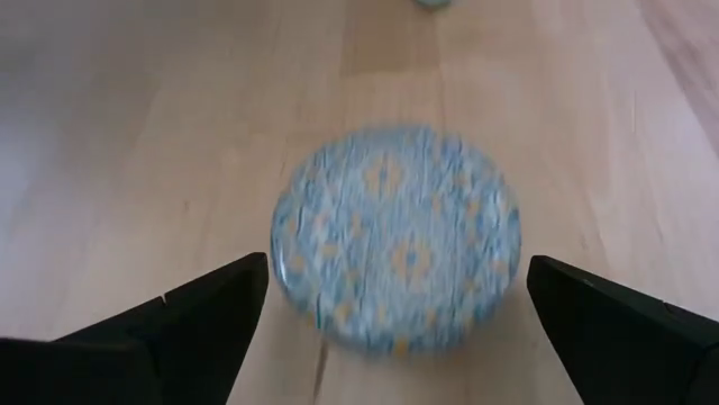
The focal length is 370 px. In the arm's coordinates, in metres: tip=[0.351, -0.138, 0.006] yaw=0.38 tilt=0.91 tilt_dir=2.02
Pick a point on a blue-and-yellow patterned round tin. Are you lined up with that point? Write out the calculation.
Blue-and-yellow patterned round tin: at (396, 237)
Where the gripper would land if lowered straight down: (396, 269)
Gap right in the image ~ 0.000 m
Gap up in the image ~ 0.000 m
Image right, in the arm's axes = (cos(yaw), sin(yaw)) = (cos(0.38), sin(0.38)) = (0.929, 0.371)
Image up, in the arm's axes = (-sin(yaw), cos(yaw)) = (-0.371, 0.929)
Move = gap right * image right + gap up * image up = 0.000 * (0.929, 0.371) + 0.000 * (-0.371, 0.929) = (0.000, 0.000) m
Goal = tip + move = (0.351, -0.138) + (0.000, 0.000) = (0.351, -0.138) m
Distance to move = sqrt(0.000**2 + 0.000**2) = 0.000 m
Lined up (within 0.02 m)? 0.000 < 0.02, so yes
